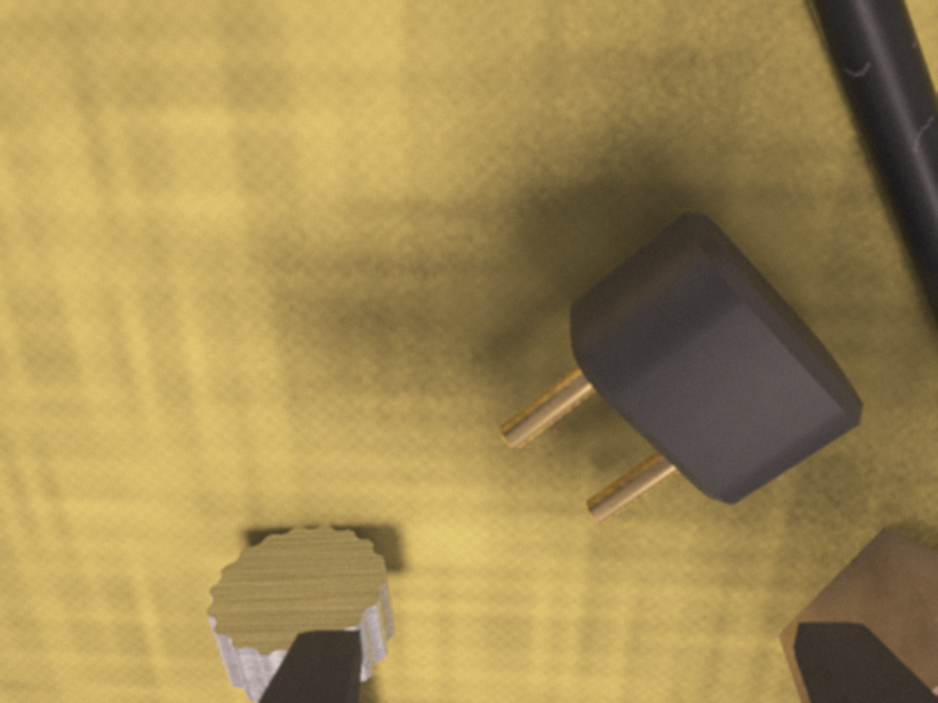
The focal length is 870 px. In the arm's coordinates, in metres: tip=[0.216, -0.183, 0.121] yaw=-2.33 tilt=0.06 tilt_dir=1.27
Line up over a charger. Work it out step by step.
Charger: pixel (696, 371)
Spot straight below the gripper: (560, 395)
Gap right in the picture ≈ 0.016 m
Gap up in the picture ≈ 0.009 m
Picture right, in the arm's axes = (cos(yaw), sin(yaw)) = (cos(-2.33), sin(-2.33)) = (-0.688, -0.725)
Picture up, in the arm's axes = (-sin(yaw), cos(yaw)) = (0.725, -0.688)
Move = gap right * picture right + gap up * picture up = 0.016 * (-0.688, -0.725) + 0.009 * (0.725, -0.688) = (-0.004, -0.018) m
Goal = tip + move = (0.216, -0.183) + (-0.004, -0.018) = (0.212, -0.201) m
Length of the move = sqrt((-0.004)^2 + (-0.018)^2) = 0.018 m
Lined up before moving (within 0.02 m)? 0.018 < 0.02, so yes
